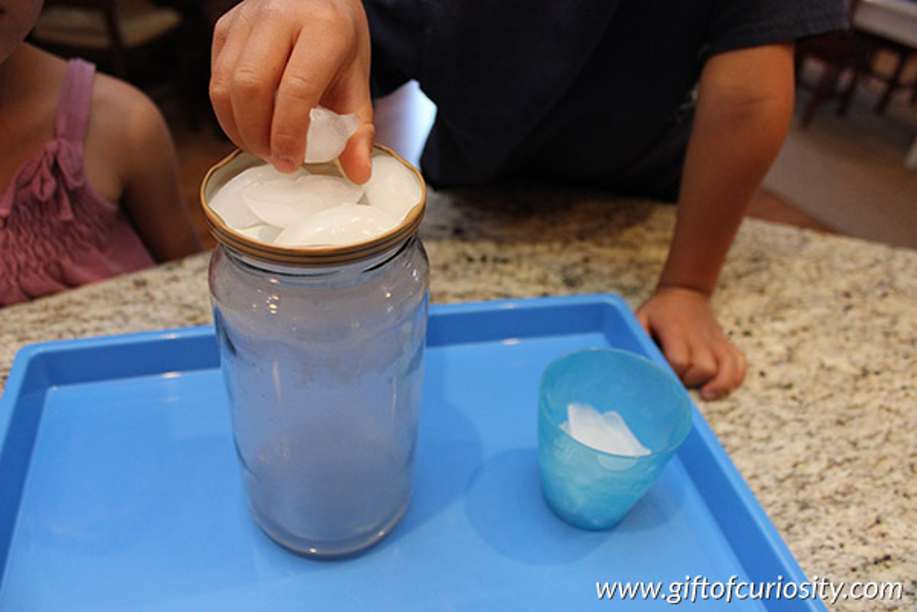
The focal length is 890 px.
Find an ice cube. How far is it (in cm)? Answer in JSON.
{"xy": [338, 227], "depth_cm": 35.9}
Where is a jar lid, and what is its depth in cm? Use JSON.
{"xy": [301, 251], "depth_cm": 33.8}
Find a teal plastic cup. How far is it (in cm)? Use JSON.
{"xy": [598, 470], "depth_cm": 43.2}
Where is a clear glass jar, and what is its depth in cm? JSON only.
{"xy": [324, 384], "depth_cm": 39.4}
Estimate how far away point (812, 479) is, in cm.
50.7
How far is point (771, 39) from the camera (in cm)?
55.4
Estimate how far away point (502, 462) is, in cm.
50.0
